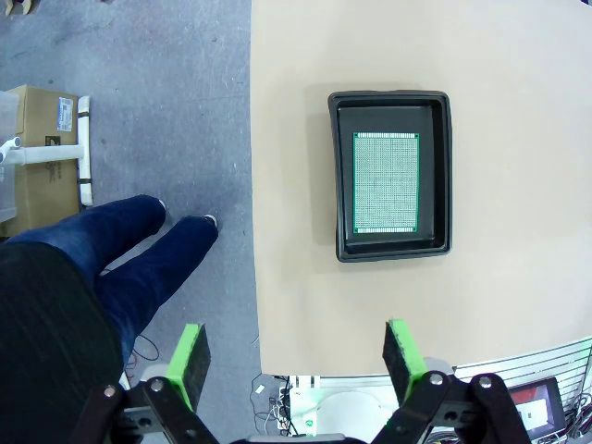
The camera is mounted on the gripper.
pixel (278, 344) observed depth	44.1 centimeters
pixel (152, 93) distance to camera	121.4 centimeters
est. distance pixel (457, 359) to pixel (19, 216)	148.2 centimeters
pixel (491, 157) depth	37.2 centimeters
measured depth of pixel (388, 166)	37.9 centimeters
depth at pixel (103, 203)	133.1 centimeters
real distance pixel (152, 93) to pixel (388, 166)	119.1 centimeters
